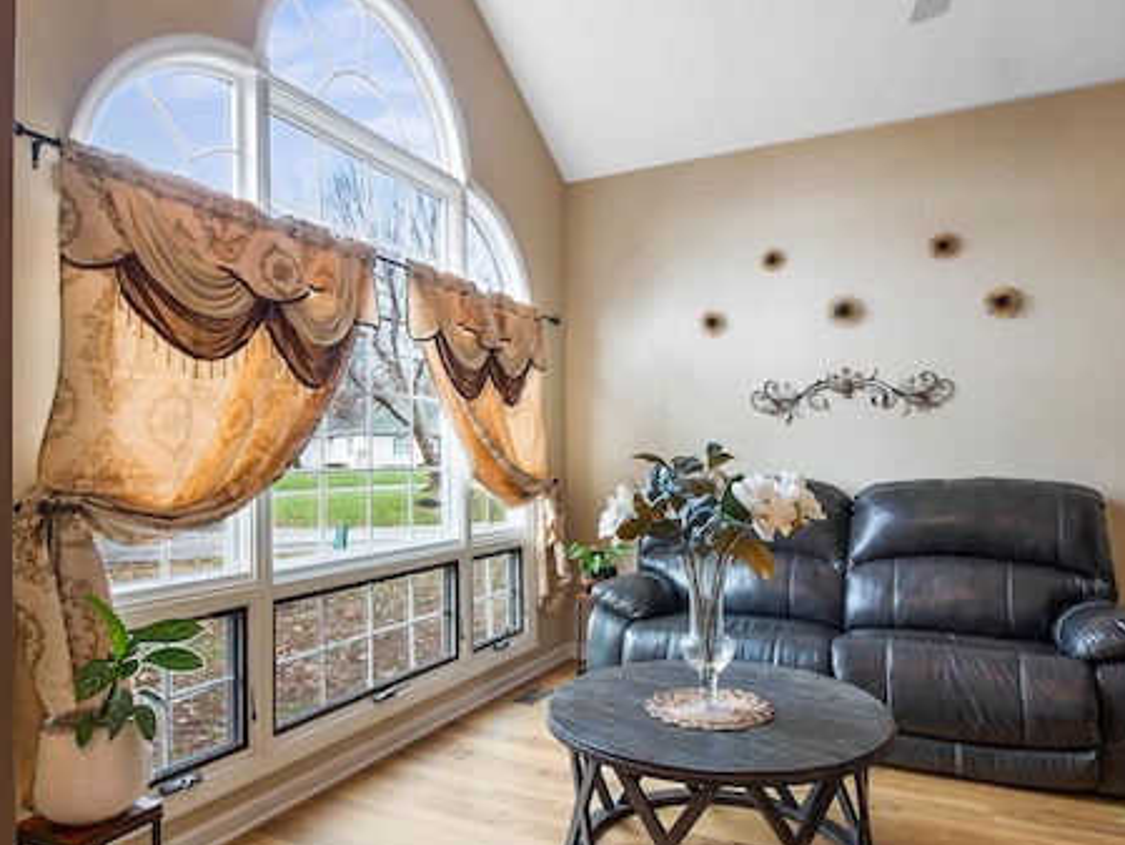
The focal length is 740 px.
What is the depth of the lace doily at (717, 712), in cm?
217.0
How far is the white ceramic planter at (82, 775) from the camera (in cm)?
157.2
